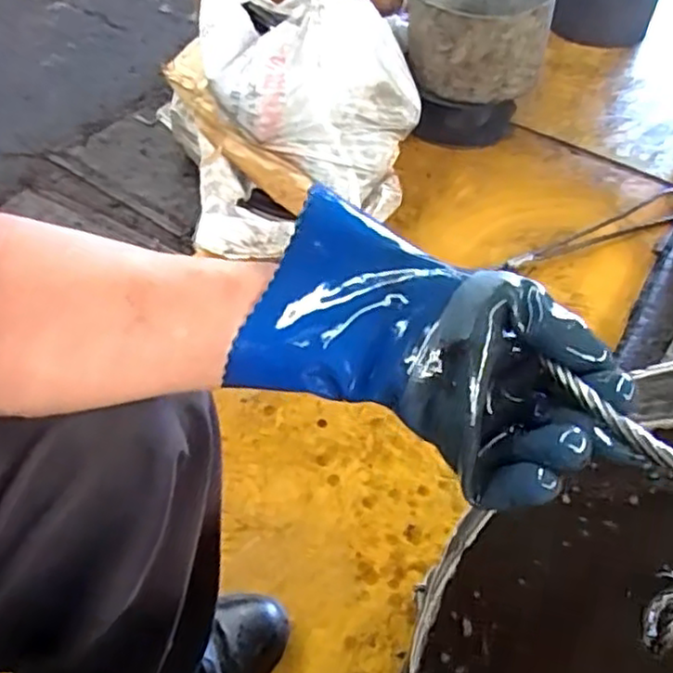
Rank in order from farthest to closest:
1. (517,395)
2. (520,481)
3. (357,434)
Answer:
1. (357,434)
2. (517,395)
3. (520,481)

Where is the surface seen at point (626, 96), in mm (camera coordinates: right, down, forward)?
(650, -538, 1446)

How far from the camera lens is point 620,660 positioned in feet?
1.58

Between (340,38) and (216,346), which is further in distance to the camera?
(340,38)

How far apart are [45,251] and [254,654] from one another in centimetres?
57.8

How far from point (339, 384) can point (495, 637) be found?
0.25 metres

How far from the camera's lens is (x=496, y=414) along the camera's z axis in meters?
0.37

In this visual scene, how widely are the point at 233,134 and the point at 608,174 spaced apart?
2.418ft

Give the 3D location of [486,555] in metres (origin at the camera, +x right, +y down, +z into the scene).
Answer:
(0.119, 0.168, 0.530)

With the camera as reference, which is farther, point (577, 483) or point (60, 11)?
point (60, 11)

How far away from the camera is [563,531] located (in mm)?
540

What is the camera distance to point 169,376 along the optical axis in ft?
1.22

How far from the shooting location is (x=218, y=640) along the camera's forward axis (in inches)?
31.06

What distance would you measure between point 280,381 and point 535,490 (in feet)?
0.47

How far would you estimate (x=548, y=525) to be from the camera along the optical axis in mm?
543

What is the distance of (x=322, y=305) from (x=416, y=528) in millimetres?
605

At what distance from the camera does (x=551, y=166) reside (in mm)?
1321

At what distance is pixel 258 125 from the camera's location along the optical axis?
3.766ft

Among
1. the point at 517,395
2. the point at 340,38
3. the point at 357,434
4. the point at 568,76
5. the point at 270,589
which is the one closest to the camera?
the point at 517,395

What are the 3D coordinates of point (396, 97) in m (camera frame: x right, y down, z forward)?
(0.116, -0.439, 1.230)

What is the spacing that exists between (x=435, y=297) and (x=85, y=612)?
0.29 m

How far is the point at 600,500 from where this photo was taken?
1.816 feet

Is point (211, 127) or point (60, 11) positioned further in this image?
point (60, 11)
